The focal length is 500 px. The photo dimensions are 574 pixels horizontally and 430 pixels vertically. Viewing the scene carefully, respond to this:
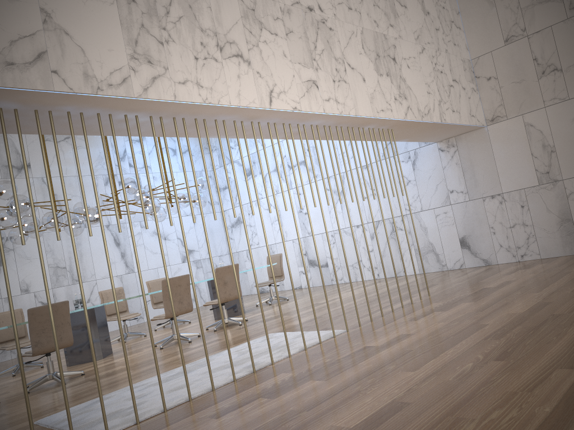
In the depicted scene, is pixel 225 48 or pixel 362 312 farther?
pixel 362 312

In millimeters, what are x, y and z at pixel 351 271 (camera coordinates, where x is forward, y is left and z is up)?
(11425, -1488, -1295)

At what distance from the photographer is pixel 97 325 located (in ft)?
24.9

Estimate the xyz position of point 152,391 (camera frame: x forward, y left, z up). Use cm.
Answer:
(462, 125, -164)

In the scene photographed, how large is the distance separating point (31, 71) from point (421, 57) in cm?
591

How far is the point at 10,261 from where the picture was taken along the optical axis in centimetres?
1041

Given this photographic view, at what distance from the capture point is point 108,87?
3828mm

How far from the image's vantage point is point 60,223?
719 centimetres

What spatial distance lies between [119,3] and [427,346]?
385 cm

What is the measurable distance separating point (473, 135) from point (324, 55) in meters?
4.47

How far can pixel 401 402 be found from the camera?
3.07m

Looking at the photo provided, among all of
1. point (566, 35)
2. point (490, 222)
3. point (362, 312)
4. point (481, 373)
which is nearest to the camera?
point (481, 373)

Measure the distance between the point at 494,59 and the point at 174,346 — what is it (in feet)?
23.8

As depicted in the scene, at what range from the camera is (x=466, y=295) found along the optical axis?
6.43 metres

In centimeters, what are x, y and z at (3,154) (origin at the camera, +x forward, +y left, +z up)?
(1070, 611, 130)

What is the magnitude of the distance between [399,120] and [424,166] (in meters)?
3.23

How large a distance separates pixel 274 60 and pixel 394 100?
2286 millimetres

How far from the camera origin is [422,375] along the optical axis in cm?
352

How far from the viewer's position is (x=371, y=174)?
10.8 metres

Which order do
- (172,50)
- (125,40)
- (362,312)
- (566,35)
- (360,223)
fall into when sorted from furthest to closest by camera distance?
(360,223) → (566,35) → (362,312) → (172,50) → (125,40)

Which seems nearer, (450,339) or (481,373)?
(481,373)

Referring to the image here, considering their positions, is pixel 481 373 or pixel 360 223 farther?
pixel 360 223

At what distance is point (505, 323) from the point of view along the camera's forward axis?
14.9 ft
